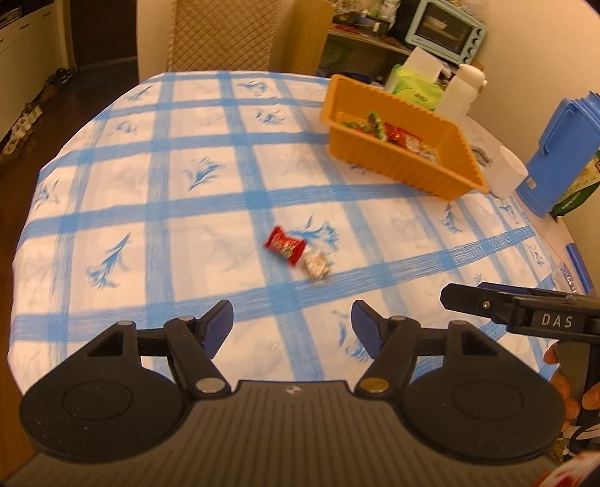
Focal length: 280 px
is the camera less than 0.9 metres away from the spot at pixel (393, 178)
yes
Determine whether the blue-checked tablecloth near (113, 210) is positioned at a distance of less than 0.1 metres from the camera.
no
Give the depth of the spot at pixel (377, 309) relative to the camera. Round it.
Maybe 0.27 metres.
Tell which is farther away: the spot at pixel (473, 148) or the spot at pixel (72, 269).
That would be the spot at pixel (473, 148).
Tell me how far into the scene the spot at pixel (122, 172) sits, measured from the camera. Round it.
The depth is 0.30 metres.
